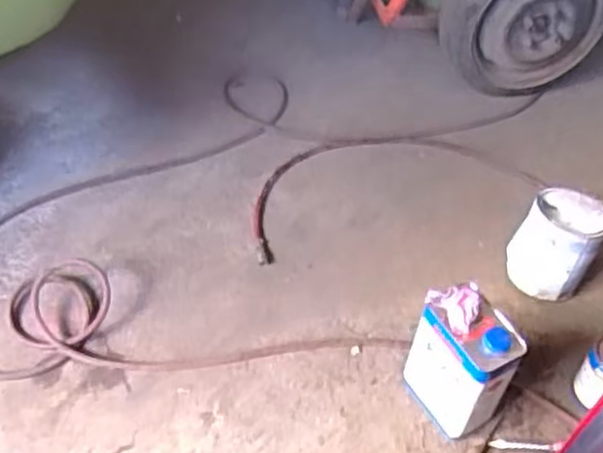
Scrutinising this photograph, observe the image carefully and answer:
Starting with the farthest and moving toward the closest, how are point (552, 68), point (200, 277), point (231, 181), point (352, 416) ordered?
point (552, 68) → point (231, 181) → point (200, 277) → point (352, 416)

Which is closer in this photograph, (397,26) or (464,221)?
(464,221)

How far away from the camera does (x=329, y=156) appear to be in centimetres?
197.1

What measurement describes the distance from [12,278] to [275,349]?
1.983 ft

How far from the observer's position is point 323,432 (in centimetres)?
148.4

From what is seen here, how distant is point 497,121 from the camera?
2.310 m

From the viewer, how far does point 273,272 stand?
5.697 ft

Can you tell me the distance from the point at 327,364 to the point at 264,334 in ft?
0.501

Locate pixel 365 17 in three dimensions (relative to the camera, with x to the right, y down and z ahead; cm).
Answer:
(21.5, -70.2, 245.6)

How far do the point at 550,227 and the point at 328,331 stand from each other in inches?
21.70

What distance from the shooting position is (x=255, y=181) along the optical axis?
1915mm

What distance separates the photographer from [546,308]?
5.506ft

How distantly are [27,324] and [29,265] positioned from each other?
0.565ft

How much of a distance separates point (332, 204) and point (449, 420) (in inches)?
25.57

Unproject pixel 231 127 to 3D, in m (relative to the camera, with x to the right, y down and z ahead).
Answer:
(-0.194, -0.273, 2.047)

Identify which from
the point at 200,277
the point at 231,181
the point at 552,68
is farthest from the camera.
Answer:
the point at 552,68

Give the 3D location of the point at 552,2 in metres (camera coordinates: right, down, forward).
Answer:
(0.699, -0.622, 2.014)

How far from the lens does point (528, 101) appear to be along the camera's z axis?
229.1cm

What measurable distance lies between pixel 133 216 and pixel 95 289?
0.248 m

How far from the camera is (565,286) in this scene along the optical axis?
167.6 centimetres

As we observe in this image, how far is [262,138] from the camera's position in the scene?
203.3 centimetres

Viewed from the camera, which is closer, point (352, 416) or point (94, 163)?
point (352, 416)

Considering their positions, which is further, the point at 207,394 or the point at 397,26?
the point at 397,26
